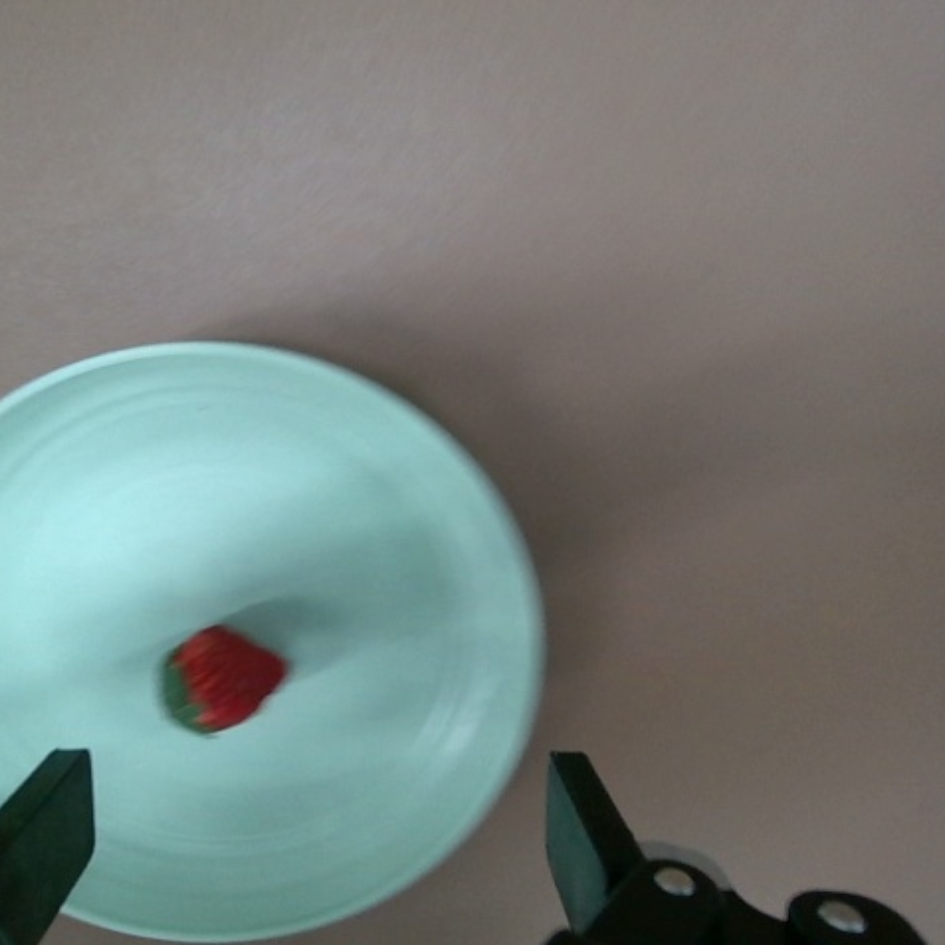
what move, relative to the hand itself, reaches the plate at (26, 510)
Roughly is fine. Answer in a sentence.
I'd say 9 cm to the left, 5 cm up and 7 cm forward.
